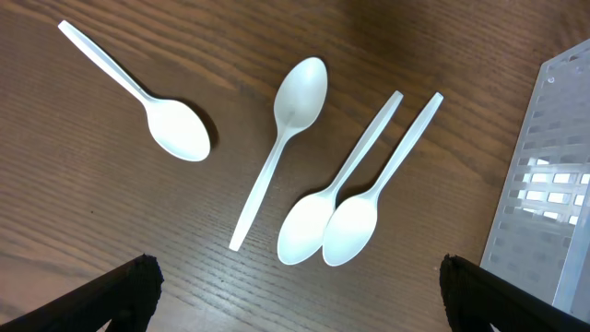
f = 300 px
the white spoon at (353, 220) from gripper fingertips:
15.1 cm
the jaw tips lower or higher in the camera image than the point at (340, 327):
higher
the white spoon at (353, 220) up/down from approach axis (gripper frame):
down: 7.2 cm
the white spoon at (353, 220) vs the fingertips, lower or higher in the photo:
higher
